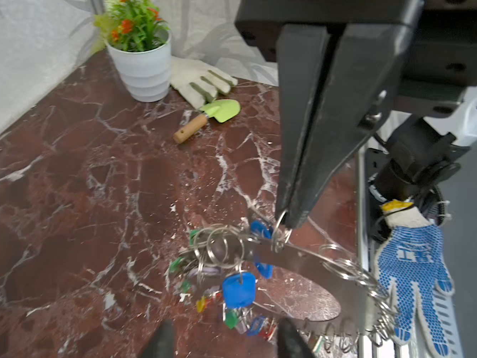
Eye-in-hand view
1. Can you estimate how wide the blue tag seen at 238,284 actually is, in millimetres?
21 millimetres
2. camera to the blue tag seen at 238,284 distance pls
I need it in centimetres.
15 centimetres
